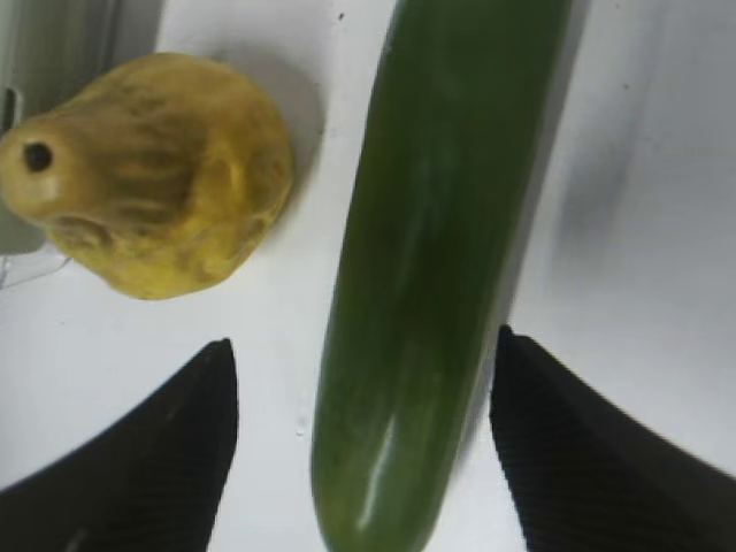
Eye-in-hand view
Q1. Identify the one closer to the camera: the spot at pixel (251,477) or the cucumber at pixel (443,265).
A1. cucumber at pixel (443,265)

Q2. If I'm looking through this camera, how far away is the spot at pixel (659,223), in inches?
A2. 5.8

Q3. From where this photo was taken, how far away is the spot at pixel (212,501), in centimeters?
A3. 10.3

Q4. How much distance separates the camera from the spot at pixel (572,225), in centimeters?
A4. 15.5

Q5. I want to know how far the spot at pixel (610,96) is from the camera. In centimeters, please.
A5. 14.8

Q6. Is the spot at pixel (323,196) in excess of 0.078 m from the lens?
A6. yes

